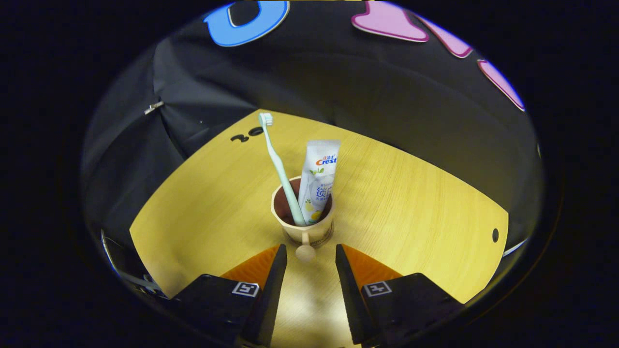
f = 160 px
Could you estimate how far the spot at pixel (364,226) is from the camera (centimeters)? Approximately 24.3 cm.
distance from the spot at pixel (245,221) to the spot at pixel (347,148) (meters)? Approximately 0.297 m.
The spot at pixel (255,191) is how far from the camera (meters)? Approximately 0.308 m.
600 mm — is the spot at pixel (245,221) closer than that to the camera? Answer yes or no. Yes.
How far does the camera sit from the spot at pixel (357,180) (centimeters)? Approximately 30.7 cm.
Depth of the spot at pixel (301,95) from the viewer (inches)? Approximately 14.3 in.
